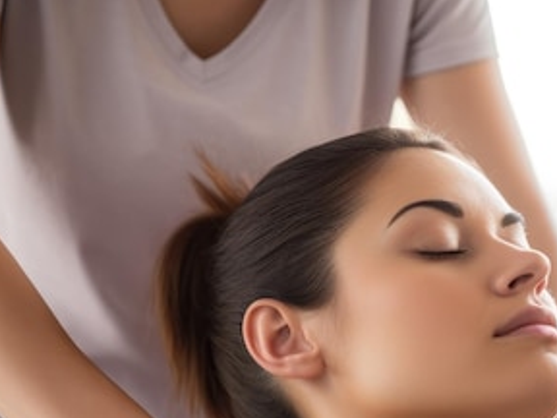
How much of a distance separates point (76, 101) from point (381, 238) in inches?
13.0

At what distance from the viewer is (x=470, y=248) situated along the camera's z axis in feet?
4.21

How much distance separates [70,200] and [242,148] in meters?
0.18

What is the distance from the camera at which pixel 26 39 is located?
143 centimetres

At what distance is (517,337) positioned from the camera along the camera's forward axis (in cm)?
123

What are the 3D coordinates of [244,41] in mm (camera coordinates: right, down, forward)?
(-33, -163, 1478)

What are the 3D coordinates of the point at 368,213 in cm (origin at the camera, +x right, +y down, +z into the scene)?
(8, 0, 133)

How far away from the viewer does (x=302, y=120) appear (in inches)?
60.3

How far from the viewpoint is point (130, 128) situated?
1.44m

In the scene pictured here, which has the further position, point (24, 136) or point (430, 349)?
point (24, 136)

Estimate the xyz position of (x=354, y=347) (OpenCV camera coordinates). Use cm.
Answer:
(7, 12, 129)

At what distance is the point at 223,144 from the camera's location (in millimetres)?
1488

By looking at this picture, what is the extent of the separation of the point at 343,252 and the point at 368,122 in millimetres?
316

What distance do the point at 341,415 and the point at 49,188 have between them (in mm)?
359

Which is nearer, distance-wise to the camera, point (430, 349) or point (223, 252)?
point (430, 349)

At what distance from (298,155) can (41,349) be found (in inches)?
14.5

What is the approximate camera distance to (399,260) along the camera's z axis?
1285mm

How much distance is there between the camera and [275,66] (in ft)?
4.92

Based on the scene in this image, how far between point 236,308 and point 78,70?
0.27m

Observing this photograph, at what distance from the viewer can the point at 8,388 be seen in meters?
1.16
